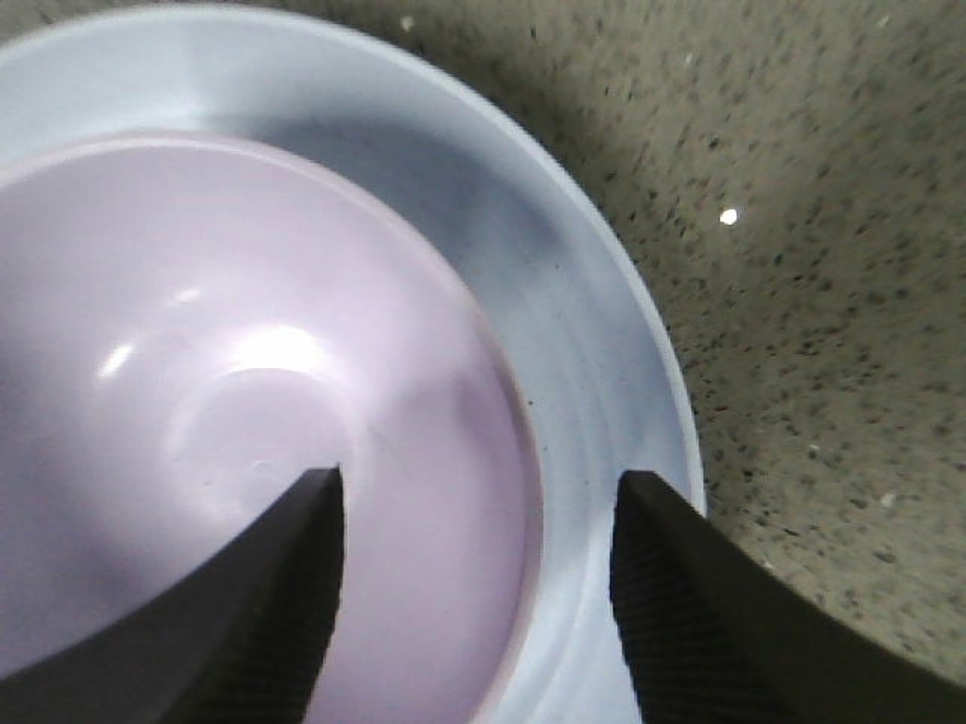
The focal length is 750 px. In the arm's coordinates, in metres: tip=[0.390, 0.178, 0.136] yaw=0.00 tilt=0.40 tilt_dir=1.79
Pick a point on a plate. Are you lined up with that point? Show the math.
Plate: at (313, 89)
Spot straight below the gripper: (491, 496)
Gap right in the picture ~ -0.043 m
Gap up in the picture ~ 0.087 m
Picture right, in the arm's axes = (cos(yaw), sin(yaw)) = (cos(0.00), sin(0.00)) = (1.000, 0.000)
Picture up, in the arm's axes = (-sin(yaw), cos(yaw)) = (0.000, 1.000)
Move = gap right * picture right + gap up * picture up = -0.043 * (1.000, 0.000) + 0.087 * (0.000, 1.000) = (-0.043, 0.087) m
New position = tip + move = (0.390, 0.178) + (-0.043, 0.087) = (0.347, 0.265) m
Distance to move = sqrt((-0.043)**2 + 0.087**2) = 0.097 m
Lined up (within 0.02 m)? 0.097 >= 0.02, so no
